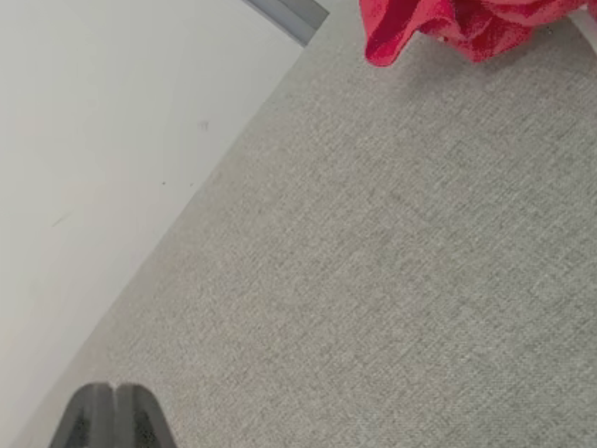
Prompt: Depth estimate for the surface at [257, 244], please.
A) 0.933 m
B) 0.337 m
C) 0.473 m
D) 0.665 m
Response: B

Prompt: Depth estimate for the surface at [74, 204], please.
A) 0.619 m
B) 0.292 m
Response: A

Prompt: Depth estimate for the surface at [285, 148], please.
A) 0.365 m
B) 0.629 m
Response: A

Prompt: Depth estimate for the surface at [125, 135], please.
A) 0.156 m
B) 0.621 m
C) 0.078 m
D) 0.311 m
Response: B

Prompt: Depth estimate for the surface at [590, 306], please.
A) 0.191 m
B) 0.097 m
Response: A

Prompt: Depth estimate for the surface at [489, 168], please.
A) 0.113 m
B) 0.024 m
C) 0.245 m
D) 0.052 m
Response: C

